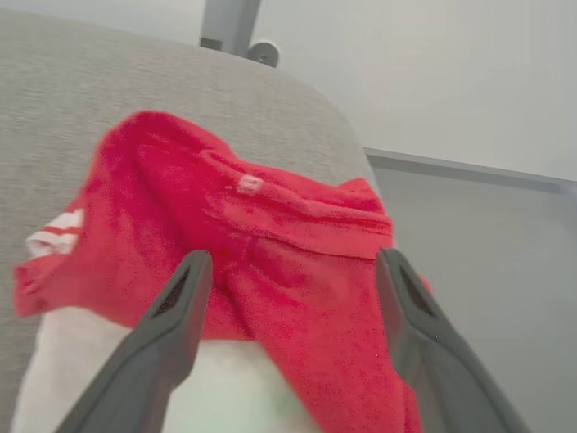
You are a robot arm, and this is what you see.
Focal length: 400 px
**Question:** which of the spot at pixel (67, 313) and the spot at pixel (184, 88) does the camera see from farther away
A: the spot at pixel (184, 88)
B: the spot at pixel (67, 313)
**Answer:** A: the spot at pixel (184, 88)

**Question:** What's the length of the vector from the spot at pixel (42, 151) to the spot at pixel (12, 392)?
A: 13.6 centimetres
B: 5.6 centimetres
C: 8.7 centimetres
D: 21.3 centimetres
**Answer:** A: 13.6 centimetres

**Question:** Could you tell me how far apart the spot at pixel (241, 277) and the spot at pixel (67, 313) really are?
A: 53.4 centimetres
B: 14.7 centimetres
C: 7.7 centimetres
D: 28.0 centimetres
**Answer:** C: 7.7 centimetres

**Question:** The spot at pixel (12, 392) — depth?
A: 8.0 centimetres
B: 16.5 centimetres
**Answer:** B: 16.5 centimetres

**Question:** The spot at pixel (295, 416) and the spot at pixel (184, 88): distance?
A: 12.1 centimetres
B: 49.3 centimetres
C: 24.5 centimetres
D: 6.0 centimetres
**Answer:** C: 24.5 centimetres

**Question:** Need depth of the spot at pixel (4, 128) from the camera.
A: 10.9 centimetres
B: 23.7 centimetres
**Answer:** B: 23.7 centimetres

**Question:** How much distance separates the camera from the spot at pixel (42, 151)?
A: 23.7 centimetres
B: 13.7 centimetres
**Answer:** A: 23.7 centimetres

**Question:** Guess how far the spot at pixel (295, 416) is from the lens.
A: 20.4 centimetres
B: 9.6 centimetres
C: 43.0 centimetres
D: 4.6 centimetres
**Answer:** A: 20.4 centimetres

